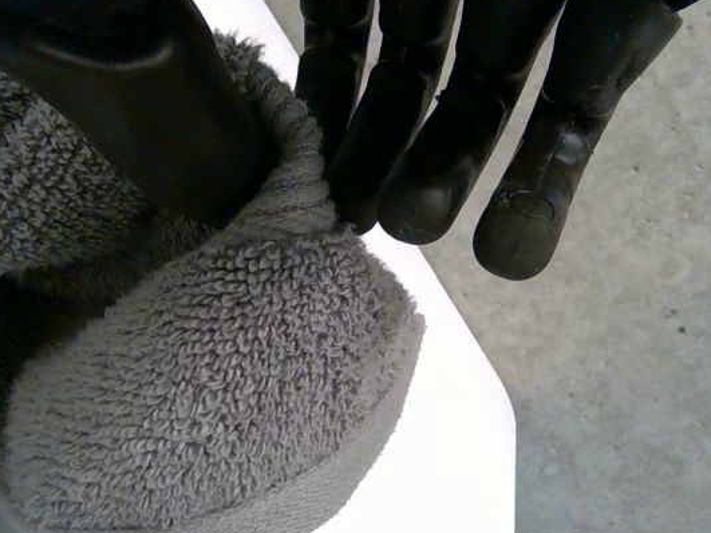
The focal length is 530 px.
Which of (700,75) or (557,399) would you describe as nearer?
(700,75)

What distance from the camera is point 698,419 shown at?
617mm

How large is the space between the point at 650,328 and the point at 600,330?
5.2cm

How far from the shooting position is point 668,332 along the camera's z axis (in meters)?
0.600

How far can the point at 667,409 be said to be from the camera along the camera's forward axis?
624 mm

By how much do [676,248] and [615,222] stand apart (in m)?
0.069

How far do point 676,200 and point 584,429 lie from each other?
297 mm

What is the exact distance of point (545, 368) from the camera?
0.652 meters

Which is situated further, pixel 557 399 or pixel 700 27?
pixel 557 399

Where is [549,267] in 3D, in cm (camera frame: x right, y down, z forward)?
(22.6, 0.1, 61.7)

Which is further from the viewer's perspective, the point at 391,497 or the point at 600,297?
the point at 600,297

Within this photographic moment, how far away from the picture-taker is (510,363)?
66.3 centimetres

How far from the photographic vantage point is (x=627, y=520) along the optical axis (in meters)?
0.678

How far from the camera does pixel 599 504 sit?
0.683 m

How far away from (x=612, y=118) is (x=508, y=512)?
408 mm

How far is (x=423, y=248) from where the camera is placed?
65.2 cm

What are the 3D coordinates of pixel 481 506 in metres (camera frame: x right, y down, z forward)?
(0.103, 0.198, 0.429)

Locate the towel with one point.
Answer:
[178,405]
